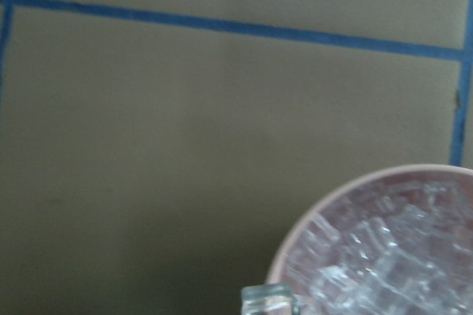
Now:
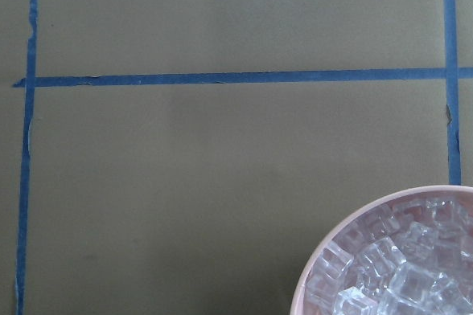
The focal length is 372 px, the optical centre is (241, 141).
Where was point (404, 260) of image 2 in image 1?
[393, 244]
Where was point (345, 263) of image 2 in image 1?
[330, 240]
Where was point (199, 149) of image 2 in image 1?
[187, 101]
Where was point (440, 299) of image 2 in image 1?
[426, 289]
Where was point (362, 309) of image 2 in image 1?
[342, 290]
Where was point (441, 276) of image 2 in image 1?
[430, 265]
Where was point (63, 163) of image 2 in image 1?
[35, 95]
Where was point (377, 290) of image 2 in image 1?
[360, 272]
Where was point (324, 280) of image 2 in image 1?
[305, 254]
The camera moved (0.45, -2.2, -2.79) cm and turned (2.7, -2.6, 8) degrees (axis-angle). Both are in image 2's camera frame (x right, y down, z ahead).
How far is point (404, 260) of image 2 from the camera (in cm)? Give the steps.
Match in image 1: (393, 244)
Lens distortion: small
Corrected for the turn = (393, 244) rotated by (-2.7, 2.6, -8) degrees = (430, 241)
Parallax in x = 430 − 404 = 26 px
Pixels from centre = 430 − 241 = 189 px
Depth = (focal length × move right − pixels from centre × move ahead) ÷ parallax = (372 × 0.45 − 189 × (-2.79)) ÷ 26 = (167.4 − (-527.31)) ÷ 26 = 694.71 ÷ 26 = 26.7 cm
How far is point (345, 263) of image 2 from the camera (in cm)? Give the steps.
Match in image 1: (330, 240)
Lens distortion: small
Corrected for the turn = (330, 240) rotated by (-2.7, 2.6, -8) degrees = (364, 245)
Parallax in x = 364 − 345 = 19 px
Pixels from centre = 364 − 241 = 123 px
Depth = (focal length × move right − pixels from centre × move ahead) ÷ parallax = (372 × 0.45 − 123 × (-2.79)) ÷ 19 = (167.4 − (-343.17)) ÷ 19 = 510.57 ÷ 19 = 26.9 cm
